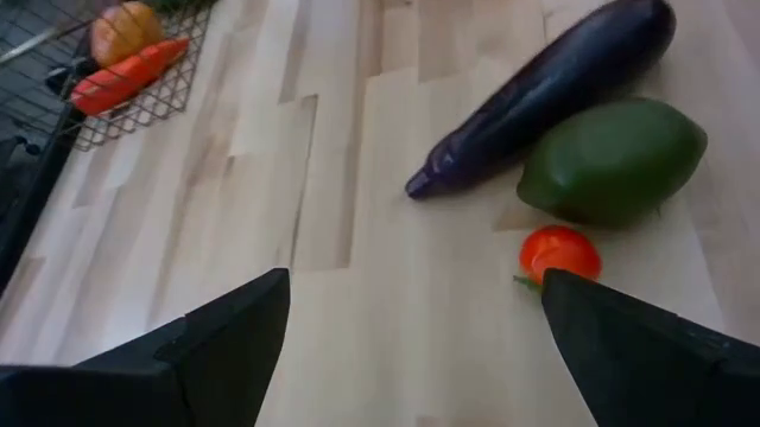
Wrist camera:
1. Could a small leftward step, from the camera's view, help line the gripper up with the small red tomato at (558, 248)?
no
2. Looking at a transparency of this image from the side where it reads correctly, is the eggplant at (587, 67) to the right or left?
right
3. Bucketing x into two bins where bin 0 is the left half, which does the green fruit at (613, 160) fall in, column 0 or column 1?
column 1
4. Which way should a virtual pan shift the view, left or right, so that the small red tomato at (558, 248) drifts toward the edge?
left
